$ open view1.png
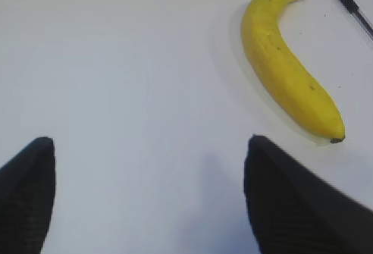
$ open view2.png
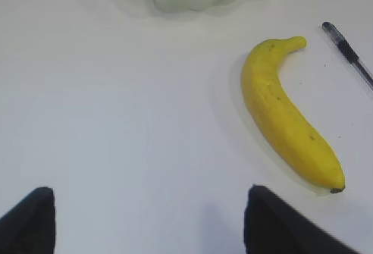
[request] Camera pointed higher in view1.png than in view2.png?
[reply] no
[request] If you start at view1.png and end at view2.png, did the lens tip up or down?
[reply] up
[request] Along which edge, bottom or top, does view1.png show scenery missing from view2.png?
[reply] bottom
